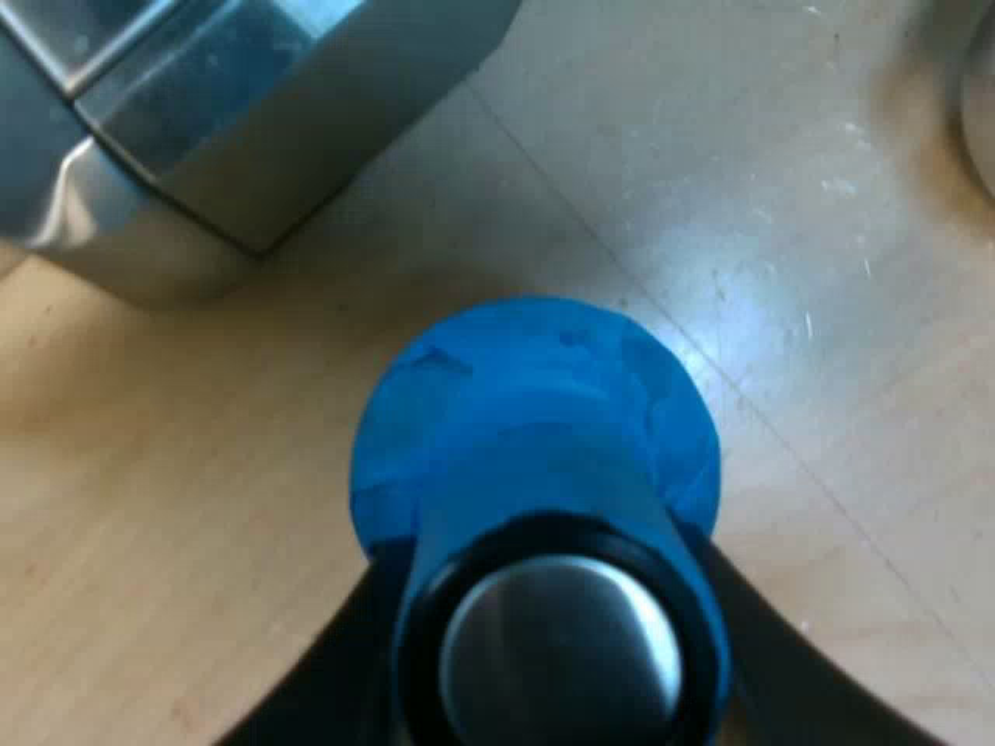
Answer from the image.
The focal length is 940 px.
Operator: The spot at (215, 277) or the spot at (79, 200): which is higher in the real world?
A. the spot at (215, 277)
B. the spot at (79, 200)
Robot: B.
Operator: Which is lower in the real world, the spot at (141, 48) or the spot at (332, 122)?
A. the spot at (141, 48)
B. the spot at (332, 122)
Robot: B.
